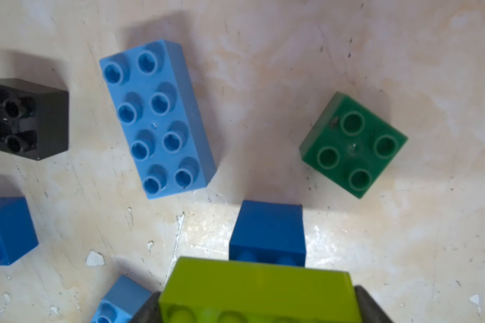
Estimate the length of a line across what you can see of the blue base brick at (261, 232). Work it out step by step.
Real size ~ 3.2 cm
Edges: (233, 230), (304, 236)
Size in pixels = sqrt((304 - 233)**2 + (236 - 230)**2) = 71 px
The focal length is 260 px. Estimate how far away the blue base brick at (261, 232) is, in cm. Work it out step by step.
Depth = focal length * real size / size in pixels = 260 * 3.2 / 71 = 11.7 cm
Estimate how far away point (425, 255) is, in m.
0.141
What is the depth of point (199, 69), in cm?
12.9
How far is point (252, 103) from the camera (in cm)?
13.1
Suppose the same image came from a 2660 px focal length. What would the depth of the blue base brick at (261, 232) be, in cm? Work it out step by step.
Depth = focal length * real size / size in pixels = 2660 * 3.2 / 71 = 119.9 cm
